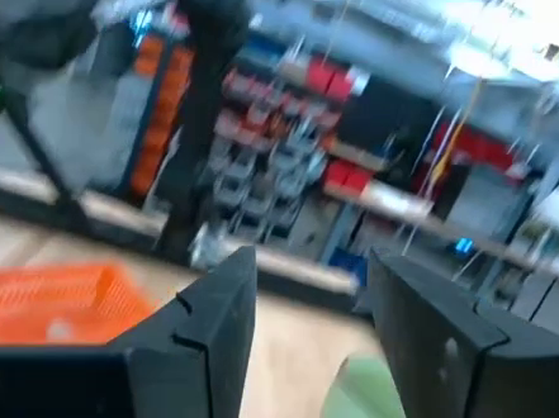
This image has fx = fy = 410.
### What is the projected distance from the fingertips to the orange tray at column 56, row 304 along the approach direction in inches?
11.2 inches.

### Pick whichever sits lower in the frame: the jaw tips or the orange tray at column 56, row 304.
The orange tray at column 56, row 304.

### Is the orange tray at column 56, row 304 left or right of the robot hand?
Left.

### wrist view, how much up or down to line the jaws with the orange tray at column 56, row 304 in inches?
Down by 8.6 inches.

